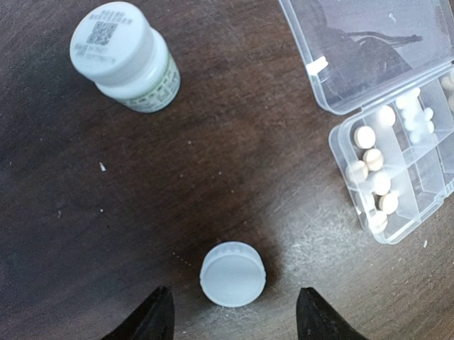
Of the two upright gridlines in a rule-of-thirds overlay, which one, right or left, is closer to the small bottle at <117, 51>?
Left.

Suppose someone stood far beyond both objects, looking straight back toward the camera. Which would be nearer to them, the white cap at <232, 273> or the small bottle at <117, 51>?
The white cap.

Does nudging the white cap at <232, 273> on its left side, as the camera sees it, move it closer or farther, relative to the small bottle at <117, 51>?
Farther.

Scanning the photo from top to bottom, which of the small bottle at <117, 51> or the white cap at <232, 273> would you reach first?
The small bottle.

